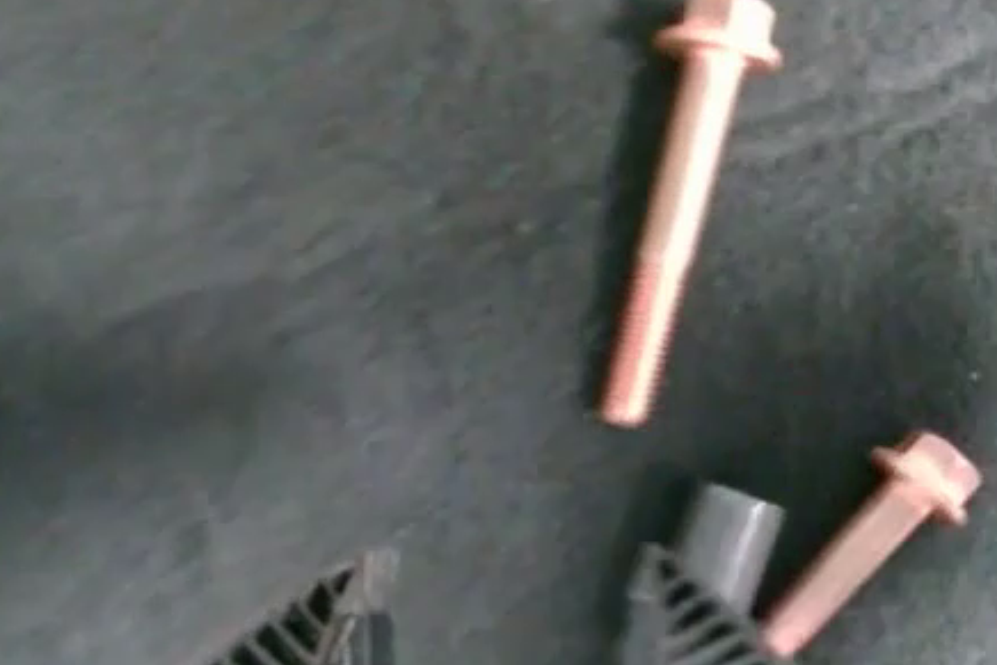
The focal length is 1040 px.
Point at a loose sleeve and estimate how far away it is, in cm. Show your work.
Location: (730, 535)
Endpoints: (680, 529), (767, 562)
Size in the image = sqrt((767 - 680)^2 + (562 - 529)^2) = 93 px
Physical size ≈ 1.6 cm
Distance = focal length * physical size / size in the image = 1040 * 1.6 / 93 = 17.9 cm
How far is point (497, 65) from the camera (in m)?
0.174
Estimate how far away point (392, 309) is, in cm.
17.8
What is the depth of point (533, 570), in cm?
18.4
